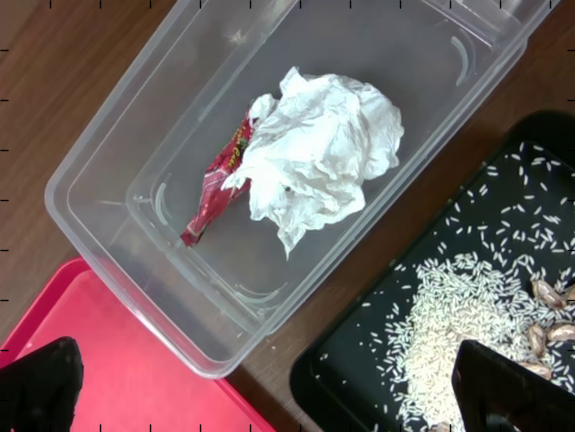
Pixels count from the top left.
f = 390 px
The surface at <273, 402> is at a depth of 32.8 centimeters.
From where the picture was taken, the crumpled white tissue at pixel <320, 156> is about 29.6 centimeters away.
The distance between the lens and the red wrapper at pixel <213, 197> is 32.7 centimeters.
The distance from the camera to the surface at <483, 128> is 30.8 centimeters.
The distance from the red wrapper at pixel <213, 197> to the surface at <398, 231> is 15.4 centimeters.
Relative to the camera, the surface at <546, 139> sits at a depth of 29.1 centimeters.
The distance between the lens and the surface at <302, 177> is 30.0 centimeters.
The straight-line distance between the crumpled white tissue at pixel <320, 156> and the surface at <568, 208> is 18.3 centimeters.
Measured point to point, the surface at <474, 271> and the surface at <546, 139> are 10.9 centimeters apart.
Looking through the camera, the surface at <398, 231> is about 31.6 centimeters away.
